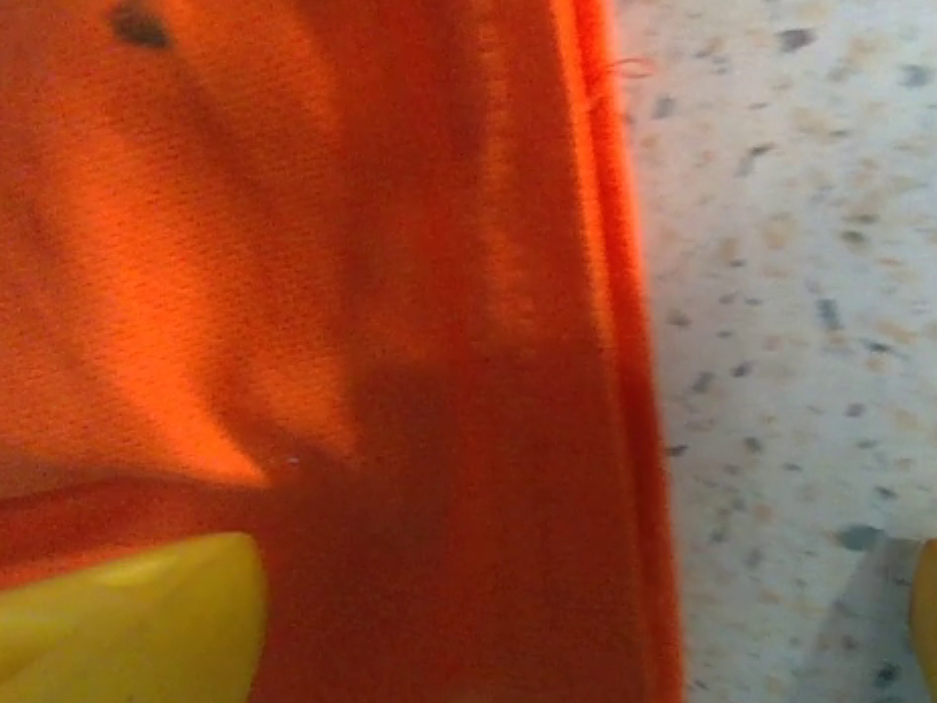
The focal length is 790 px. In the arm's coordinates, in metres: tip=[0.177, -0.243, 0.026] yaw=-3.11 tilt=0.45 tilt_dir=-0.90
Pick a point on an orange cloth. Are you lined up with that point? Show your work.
Orange cloth: pixel (283, 269)
Spot straight below the gripper: (606, 548)
Error right in the picture ≈ -0.043 m
Error up in the picture ≈ 0.036 m
Picture right, in the arm's axes = (cos(yaw), sin(yaw)) = (cos(-3.11), sin(-3.11)) = (-1.000, -0.032)
Picture up, in the arm's axes = (-sin(yaw), cos(yaw)) = (0.032, -1.000)
Move = error right * picture right + error up * picture up = -0.043 * (-1.000, -0.032) + 0.036 * (0.032, -1.000) = (0.044, -0.035) m
New position = tip + move = (0.177, -0.243) + (0.044, -0.035) = (0.221, -0.278) m
Length of the move = sqrt(0.044^2 + (-0.035)^2) = 0.056 m
Lined up (within 0.02 m)? 0.056 >= 0.02, so no
